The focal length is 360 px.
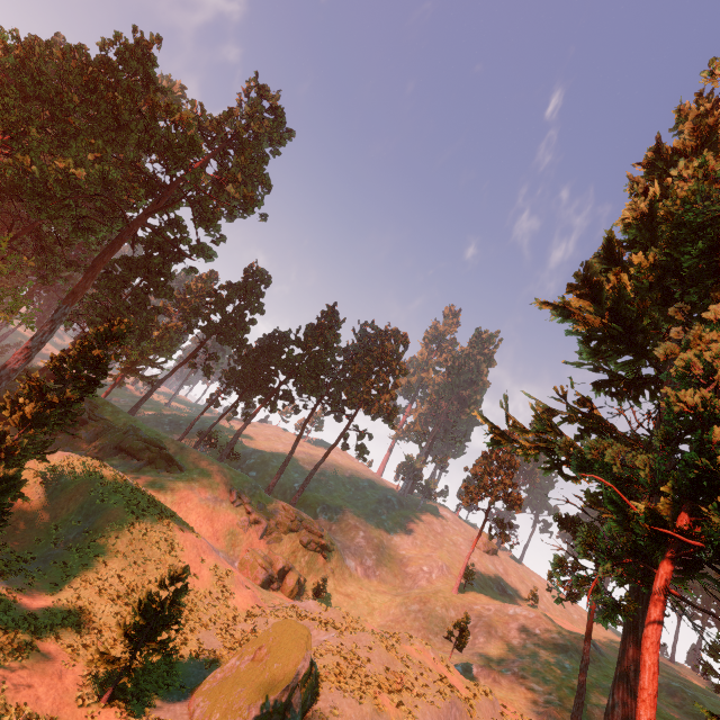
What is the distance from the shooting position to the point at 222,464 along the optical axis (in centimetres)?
4719

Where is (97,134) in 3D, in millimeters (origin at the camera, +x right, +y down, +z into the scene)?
(-27044, -23222, 37062)

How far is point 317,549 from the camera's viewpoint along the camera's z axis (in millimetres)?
45250

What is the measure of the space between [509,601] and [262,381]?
172 ft

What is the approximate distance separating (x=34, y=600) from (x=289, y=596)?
2355 centimetres

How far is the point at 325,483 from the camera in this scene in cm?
7025

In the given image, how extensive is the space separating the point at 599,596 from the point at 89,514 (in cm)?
3359

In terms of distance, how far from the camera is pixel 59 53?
3681 cm

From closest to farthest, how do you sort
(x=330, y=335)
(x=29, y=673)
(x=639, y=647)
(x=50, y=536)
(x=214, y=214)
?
(x=29, y=673), (x=639, y=647), (x=50, y=536), (x=214, y=214), (x=330, y=335)

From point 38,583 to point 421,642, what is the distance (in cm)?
2699

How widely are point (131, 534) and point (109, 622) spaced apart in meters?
6.89

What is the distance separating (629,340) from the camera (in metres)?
28.5

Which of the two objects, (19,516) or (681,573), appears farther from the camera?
(19,516)

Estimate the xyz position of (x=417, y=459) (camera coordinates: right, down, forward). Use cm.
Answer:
(1285, 2209, 7988)

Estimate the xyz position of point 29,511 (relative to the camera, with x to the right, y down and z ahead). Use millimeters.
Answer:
(-24262, 11119, 26453)

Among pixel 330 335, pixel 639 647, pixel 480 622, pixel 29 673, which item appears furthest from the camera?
pixel 330 335

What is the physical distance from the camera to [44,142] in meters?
35.8

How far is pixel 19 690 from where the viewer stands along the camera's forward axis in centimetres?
1523

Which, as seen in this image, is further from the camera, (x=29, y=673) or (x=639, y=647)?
(x=639, y=647)

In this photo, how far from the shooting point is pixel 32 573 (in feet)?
76.1

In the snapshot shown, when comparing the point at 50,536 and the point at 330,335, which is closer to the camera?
the point at 50,536

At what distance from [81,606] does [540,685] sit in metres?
36.5

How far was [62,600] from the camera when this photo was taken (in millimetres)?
21500
